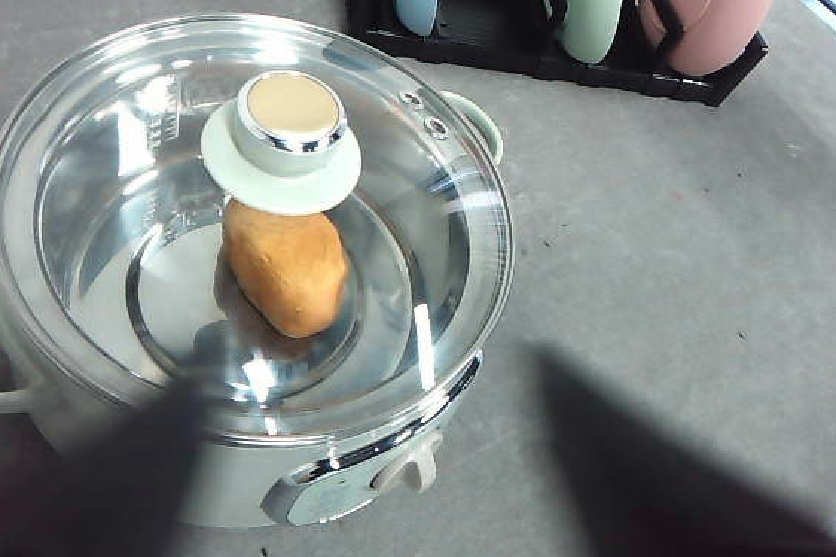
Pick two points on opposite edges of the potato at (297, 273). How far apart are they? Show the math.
Physical size ≈ 6.7 cm
Edges: (227, 263), (345, 281)
Size in the image = sqrt((345 - 227)^2 + (281 - 263)^2) = 119 px
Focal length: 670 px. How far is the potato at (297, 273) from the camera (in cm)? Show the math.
Depth = focal length * physical size / size in the image = 670 * 6.7 / 119 = 37.7 cm
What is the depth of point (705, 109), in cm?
71.9
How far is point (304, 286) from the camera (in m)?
0.346
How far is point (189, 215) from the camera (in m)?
0.419
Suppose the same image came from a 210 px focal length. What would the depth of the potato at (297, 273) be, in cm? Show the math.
Depth = focal length * physical size / size in the image = 210 * 6.7 / 119 = 11.8 cm
